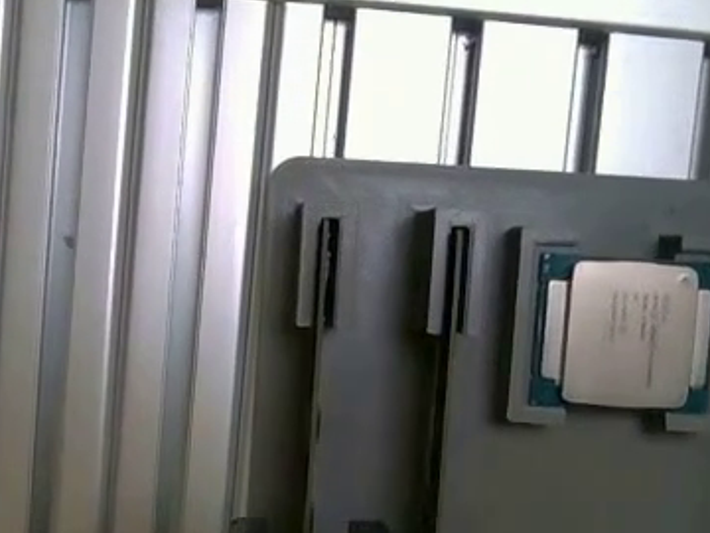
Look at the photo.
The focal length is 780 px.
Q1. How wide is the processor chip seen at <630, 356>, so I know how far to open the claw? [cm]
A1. 3.8

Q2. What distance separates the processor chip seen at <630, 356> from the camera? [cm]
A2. 22.3

